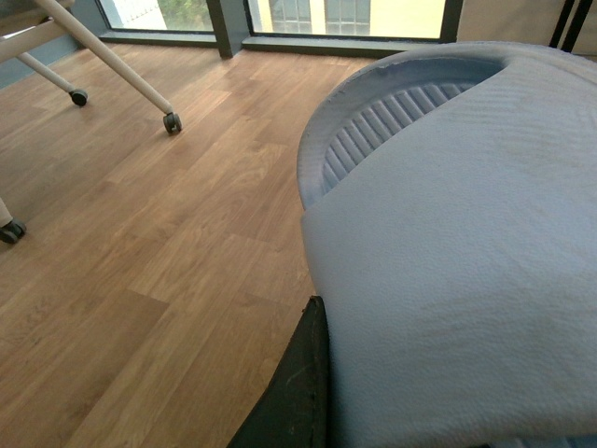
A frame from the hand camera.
Can you estimate how far the surface at (27,218) is from the surface at (232,339)? (Unit: centimetres) A rough figure will do. Return JSON.
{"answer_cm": 70}
Estimate the distance from the camera to the surface at (224,109). (Unit: centimetres) A rough figure will do. Return JSON.
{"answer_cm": 124}
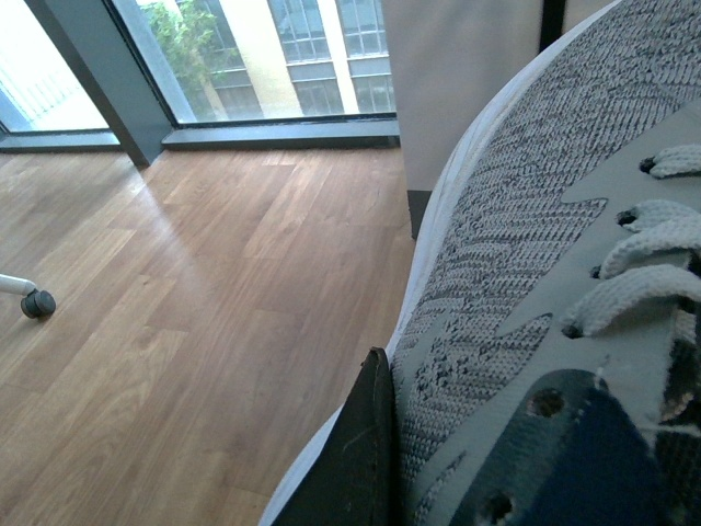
Can you estimate how far the surface at (598,328) is from the surface at (345,36)? (Unit: centimetres) A rough figure will do. Return JSON.
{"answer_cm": 119}
Estimate the distance from the camera to the surface at (108,495). (Unit: centimetres) A rough figure will do. Return JSON.
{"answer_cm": 64}
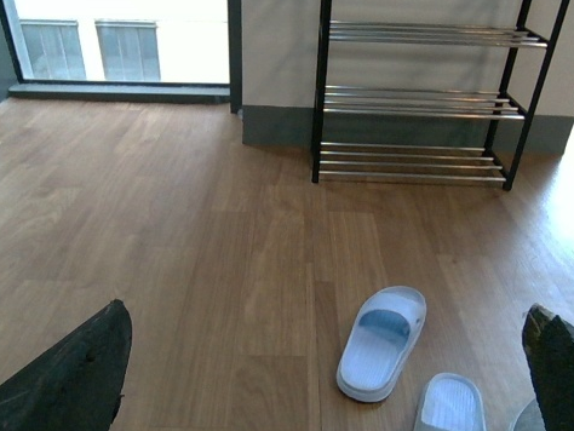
Can you estimate how far the surface at (101,292) is from the surface at (13,182)? (Unit: centimetres) A rough figure will do. Return JSON.
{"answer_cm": 54}
Estimate the distance from the camera to the surface at (206,367). (Unit: centimetres) A rough figure will do. Return JSON.
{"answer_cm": 72}
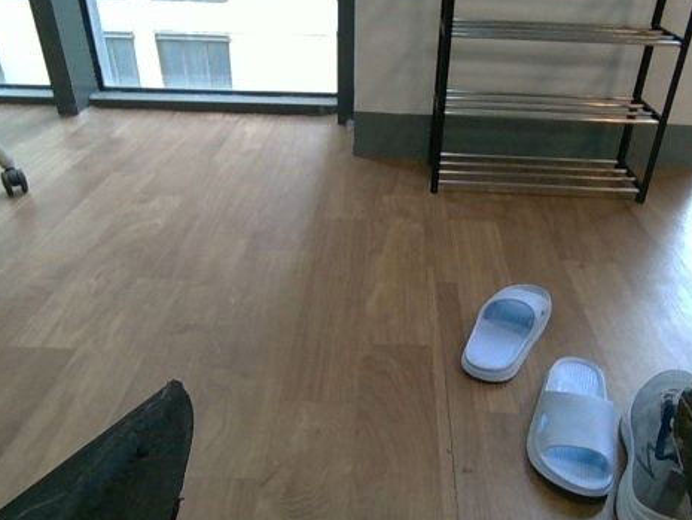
Can you estimate how far the surface at (277,484) is from the surface at (244,373)? (Unit: centimetres) A rough figure will do. Return JSON.
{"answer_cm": 20}
Estimate the distance from the camera to the surface at (317,239). (Unit: centimetres) A rough figure will do. Return JSON.
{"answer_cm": 118}
